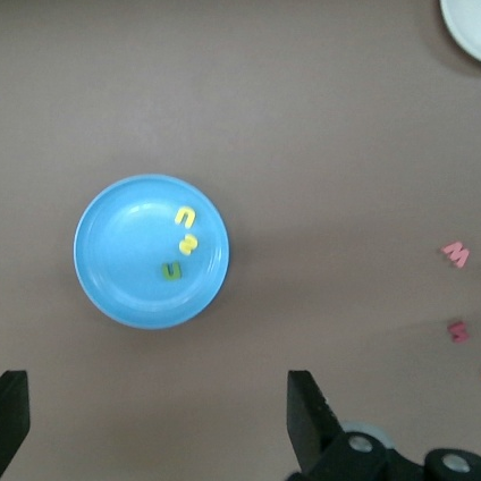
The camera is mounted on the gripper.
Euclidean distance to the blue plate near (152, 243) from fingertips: 41.6 cm
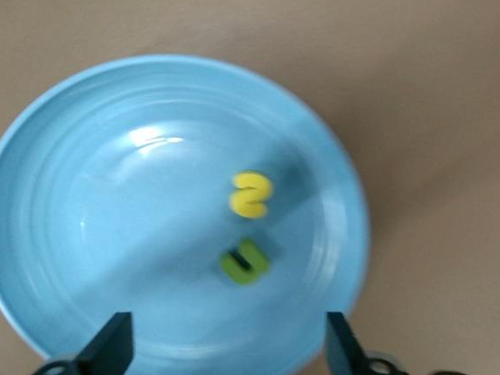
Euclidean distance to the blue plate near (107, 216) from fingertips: 8.7 cm
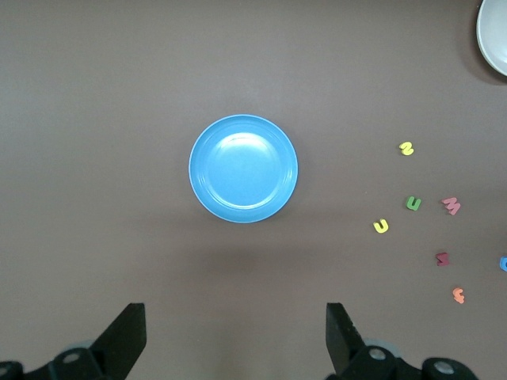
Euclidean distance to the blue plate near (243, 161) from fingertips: 42.7 cm
